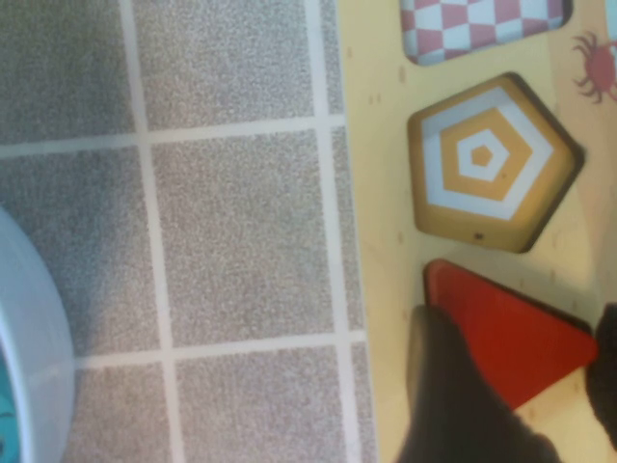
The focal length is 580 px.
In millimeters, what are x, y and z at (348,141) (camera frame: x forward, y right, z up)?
(129, 11, 22)

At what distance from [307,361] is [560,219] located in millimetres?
64

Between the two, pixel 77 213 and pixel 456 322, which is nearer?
pixel 456 322

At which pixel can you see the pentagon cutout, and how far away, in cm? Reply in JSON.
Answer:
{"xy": [486, 159], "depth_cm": 12.8}

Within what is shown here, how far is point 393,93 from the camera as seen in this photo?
0.413 ft

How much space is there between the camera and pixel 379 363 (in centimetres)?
13.1

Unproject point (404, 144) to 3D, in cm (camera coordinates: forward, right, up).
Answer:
(12.7, 2.3, 2.0)

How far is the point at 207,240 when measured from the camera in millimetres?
131

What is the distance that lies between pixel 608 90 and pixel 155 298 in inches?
4.29

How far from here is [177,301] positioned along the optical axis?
0.432 feet

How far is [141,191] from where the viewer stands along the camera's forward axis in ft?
0.426

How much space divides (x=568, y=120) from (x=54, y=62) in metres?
0.112

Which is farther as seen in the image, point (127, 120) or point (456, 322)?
point (127, 120)

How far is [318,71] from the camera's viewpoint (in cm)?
12.8

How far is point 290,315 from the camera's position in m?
0.132

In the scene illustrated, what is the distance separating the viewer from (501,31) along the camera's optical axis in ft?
0.414

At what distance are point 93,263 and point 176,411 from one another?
0.126ft
